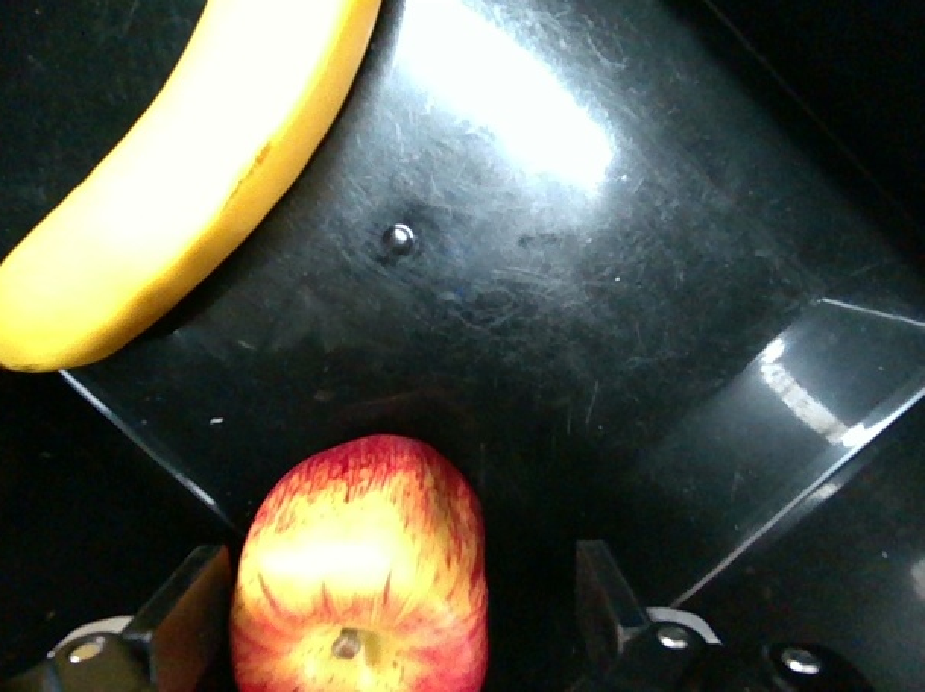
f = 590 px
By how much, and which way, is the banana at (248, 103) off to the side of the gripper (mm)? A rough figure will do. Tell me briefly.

Just about 36 mm to the left.

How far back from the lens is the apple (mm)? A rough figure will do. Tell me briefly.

I'd estimate 131 mm.

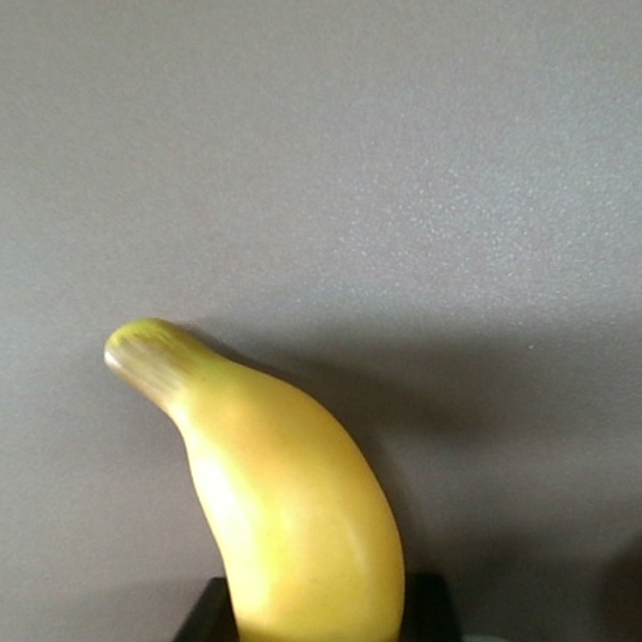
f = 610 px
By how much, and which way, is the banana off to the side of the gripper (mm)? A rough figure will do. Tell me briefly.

Just about 5 mm to the left.

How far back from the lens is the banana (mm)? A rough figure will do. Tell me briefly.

I'd estimate 123 mm.

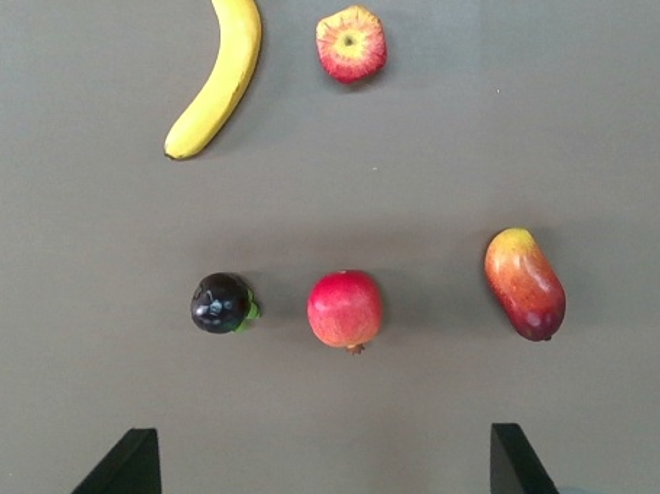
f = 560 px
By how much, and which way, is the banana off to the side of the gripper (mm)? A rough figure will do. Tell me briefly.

Just about 127 mm to the left.

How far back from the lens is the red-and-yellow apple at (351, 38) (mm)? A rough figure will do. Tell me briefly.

I'd estimate 499 mm.

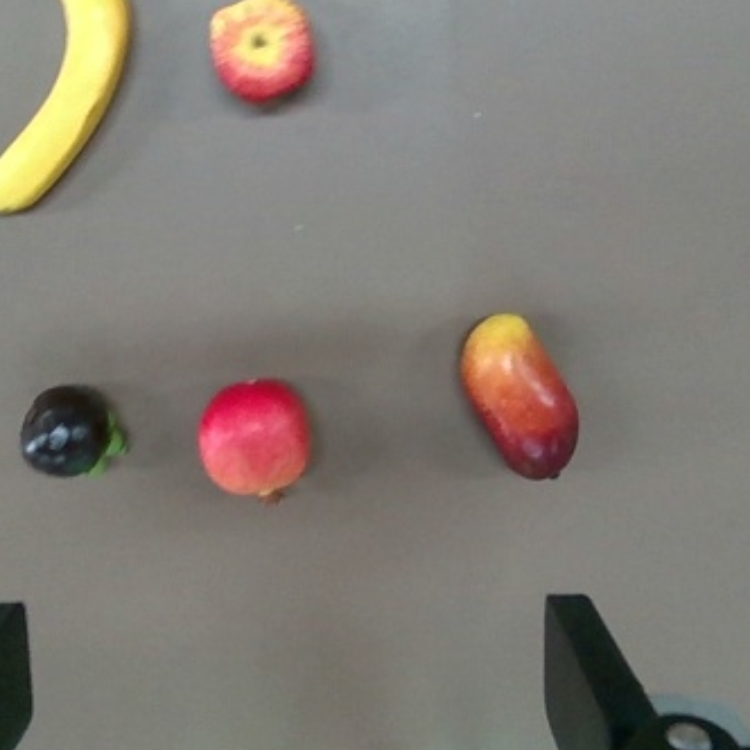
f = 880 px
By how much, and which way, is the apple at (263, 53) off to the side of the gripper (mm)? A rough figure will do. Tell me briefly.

Just about 42 mm to the left.

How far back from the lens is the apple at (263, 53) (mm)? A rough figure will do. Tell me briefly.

I'd estimate 535 mm.

